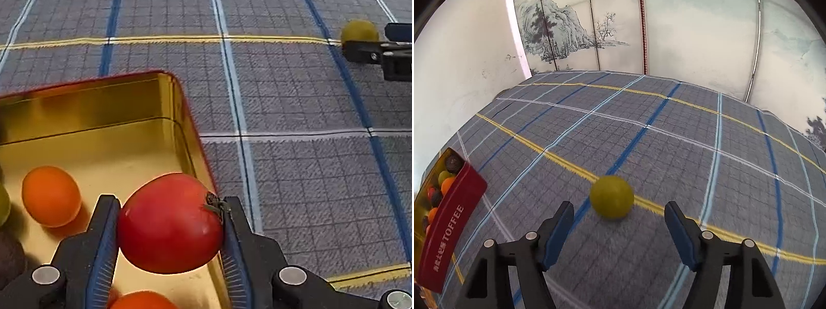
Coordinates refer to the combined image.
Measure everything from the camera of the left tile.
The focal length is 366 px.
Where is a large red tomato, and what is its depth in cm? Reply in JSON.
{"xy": [170, 222], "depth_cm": 10.6}
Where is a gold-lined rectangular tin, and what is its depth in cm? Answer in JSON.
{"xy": [71, 107], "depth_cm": 23.8}
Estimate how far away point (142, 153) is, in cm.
24.8
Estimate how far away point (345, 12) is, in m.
0.36
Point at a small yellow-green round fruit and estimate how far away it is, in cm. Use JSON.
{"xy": [359, 31], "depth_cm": 28.8}
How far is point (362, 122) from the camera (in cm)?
25.9
